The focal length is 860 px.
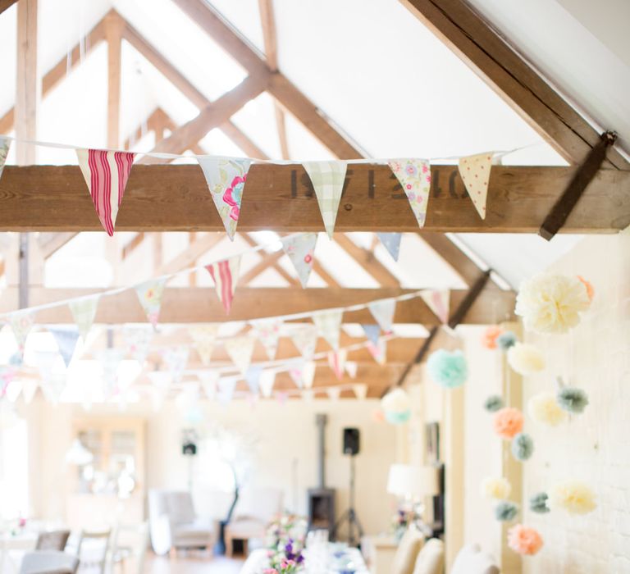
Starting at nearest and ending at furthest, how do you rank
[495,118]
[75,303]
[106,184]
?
1. [106,184]
2. [495,118]
3. [75,303]

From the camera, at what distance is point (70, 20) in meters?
6.88

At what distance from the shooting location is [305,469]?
1454cm

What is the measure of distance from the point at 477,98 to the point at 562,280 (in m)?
1.01

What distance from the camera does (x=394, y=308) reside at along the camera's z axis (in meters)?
6.43

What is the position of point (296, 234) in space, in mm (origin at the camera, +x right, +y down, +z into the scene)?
(-97, -279, 4527)

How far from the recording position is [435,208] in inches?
149

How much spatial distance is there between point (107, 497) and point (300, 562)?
9305 millimetres

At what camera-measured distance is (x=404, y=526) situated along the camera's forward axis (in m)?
9.76

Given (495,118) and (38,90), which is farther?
(38,90)

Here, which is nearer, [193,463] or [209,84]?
[209,84]

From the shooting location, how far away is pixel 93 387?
41.9 ft

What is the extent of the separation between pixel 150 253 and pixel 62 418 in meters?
3.73

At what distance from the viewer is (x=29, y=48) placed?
6062 mm

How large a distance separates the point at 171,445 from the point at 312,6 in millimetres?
10754

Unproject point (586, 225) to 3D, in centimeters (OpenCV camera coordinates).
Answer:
(122, -28, 387)

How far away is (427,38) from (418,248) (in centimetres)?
320

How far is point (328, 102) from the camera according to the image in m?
5.96

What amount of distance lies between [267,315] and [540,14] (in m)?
3.68

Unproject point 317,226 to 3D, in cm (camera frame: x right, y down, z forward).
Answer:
(1, -27, 379)

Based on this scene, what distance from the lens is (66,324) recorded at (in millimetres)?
6727

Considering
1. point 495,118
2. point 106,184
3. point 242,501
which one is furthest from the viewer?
point 242,501
